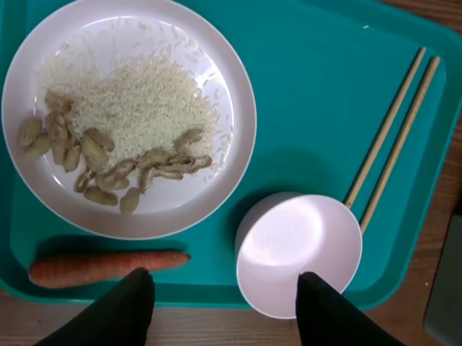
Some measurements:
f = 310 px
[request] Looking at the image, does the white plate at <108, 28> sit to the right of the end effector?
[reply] No
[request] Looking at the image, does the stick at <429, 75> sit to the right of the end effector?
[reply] Yes
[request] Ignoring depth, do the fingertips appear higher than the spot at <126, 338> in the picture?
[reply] Yes
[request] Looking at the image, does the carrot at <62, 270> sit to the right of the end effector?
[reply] No
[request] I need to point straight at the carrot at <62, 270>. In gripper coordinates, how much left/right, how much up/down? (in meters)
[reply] 0.130 meters to the left, 0.106 meters down
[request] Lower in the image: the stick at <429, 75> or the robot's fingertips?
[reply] The robot's fingertips
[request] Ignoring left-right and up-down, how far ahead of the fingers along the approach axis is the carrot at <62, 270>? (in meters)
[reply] Around 0.117 meters
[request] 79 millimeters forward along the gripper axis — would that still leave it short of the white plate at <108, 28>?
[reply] Yes
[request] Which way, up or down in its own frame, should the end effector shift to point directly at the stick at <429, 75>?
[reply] Up
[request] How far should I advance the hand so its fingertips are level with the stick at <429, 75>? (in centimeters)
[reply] Around 25.2 centimeters
